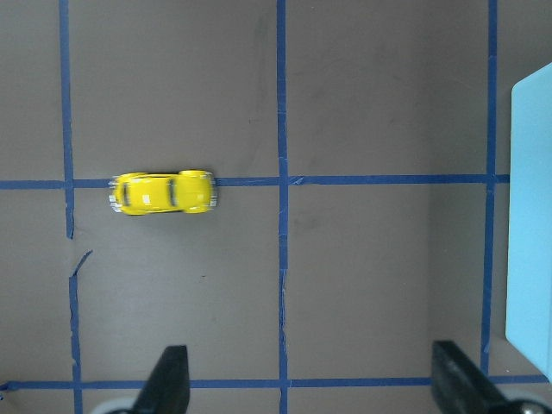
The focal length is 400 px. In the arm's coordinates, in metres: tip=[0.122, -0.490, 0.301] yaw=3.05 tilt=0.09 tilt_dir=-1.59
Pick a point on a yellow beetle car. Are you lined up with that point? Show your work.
Yellow beetle car: at (188, 191)
Going straight down, the gripper lands at: (291, 255)
Gap right in the picture ≈ -0.110 m
Gap up in the picture ≈ 0.074 m
Picture right, in the arm's axes = (cos(yaw), sin(yaw)) = (cos(3.05), sin(3.05)) = (-0.996, 0.091)
Picture up, in the arm's axes = (-sin(yaw), cos(yaw)) = (-0.091, -0.996)
Move = gap right · picture right + gap up · picture up = -0.110 · (-0.996, 0.091) + 0.074 · (-0.091, -0.996) = (0.103, -0.084) m
Target = tip + move = (0.122, -0.490) + (0.103, -0.084) = (0.225, -0.574) m
Length of the move = √(0.103² + (-0.084)²) = 0.133 m
Lined up (within 0.02 m)? 0.133 ≥ 0.02, so no
